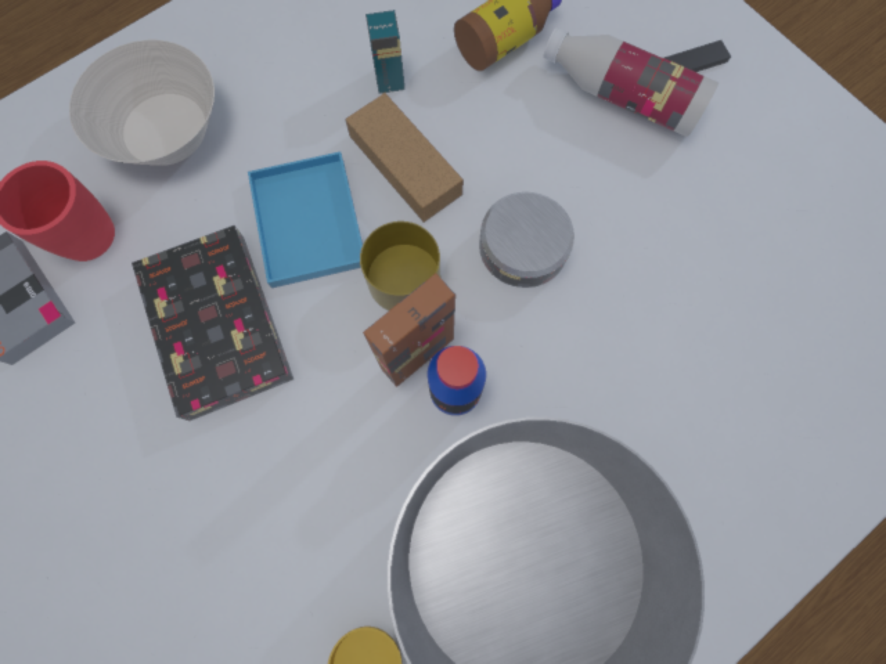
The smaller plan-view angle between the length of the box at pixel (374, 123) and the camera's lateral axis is 52°.
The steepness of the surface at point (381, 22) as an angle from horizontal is 0°.
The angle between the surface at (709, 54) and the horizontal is 2°.
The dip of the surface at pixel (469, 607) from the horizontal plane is 0°.
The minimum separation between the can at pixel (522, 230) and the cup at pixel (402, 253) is 4.1cm.
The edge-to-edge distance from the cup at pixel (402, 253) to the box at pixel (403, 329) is 1.9cm.
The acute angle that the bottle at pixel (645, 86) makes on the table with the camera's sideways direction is 29°.
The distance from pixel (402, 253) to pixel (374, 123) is 13.0cm.
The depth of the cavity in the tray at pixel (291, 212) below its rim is 1.2cm.
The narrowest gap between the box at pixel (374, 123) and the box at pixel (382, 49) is 2.2cm.
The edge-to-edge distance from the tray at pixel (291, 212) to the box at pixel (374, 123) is 2.0cm.
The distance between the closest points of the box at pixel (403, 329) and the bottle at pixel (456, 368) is 1.3cm.
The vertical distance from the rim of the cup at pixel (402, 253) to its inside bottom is 4.7cm.
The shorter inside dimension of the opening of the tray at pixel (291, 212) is 8.8cm.
